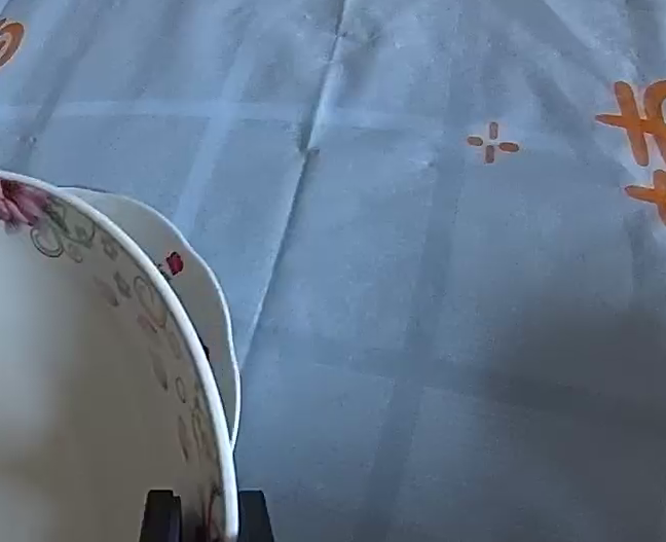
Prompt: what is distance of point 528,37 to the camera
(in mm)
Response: 277

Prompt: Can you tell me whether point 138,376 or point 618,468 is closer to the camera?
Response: point 138,376

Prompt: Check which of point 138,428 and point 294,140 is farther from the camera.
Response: point 294,140

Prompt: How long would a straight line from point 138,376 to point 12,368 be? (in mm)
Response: 39

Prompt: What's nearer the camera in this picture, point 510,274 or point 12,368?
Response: point 12,368

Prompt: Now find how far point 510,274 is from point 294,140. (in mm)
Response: 106

